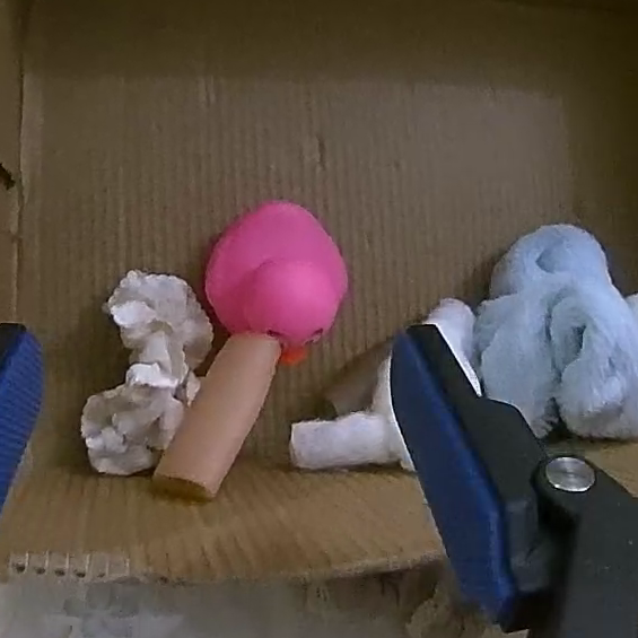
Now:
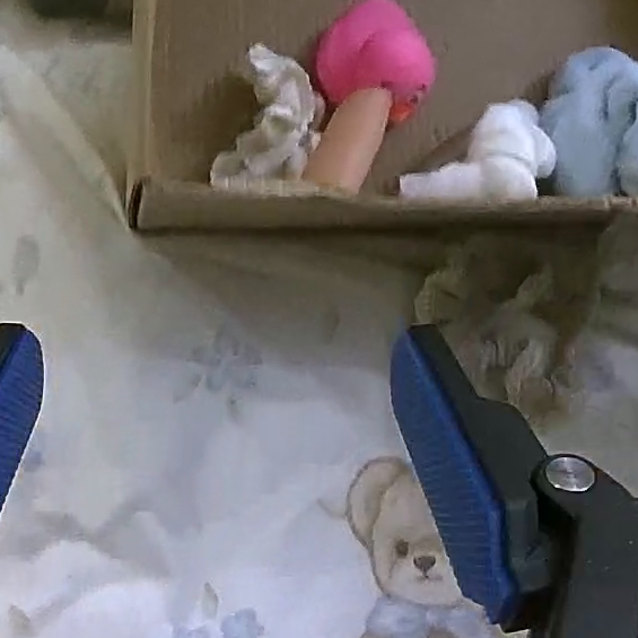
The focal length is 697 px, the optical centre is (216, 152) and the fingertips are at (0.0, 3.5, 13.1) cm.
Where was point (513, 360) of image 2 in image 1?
[417, 602]
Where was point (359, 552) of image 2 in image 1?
out of view
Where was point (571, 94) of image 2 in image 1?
[514, 298]
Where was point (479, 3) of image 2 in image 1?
[414, 176]
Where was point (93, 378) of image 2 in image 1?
out of view
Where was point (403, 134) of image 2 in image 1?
[306, 363]
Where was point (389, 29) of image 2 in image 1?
[282, 258]
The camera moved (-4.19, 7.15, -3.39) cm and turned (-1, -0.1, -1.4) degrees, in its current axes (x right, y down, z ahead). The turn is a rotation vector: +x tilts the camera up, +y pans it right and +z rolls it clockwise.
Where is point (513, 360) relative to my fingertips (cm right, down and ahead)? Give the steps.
Match in image 1: (417, 602)
Lens distortion: too large to triangulate
Estimated depth: about 22.1 cm
Right of the camera: about 10.4 cm
Down from the camera: about 7.3 cm
From the fingertips = (right, down, depth) - fingertips = (10.4, 7.3, 22.1) - (0.0, 3.5, 13.1) = (10.4, 3.8, 9.0) cm
Between the fingers? no
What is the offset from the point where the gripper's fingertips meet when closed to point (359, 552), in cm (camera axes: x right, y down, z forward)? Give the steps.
Match in image 1: out of view, so can't triangulate
Estimated depth: about 19.4 cm
Right of the camera: about 4.6 cm
Down from the camera: about 12.9 cm
From the fingertips = (right, down, depth) - fingertips = (4.6, 12.9, 19.4) - (0.0, 3.5, 13.1) = (4.6, 9.4, 6.3) cm
Between the fingers? no
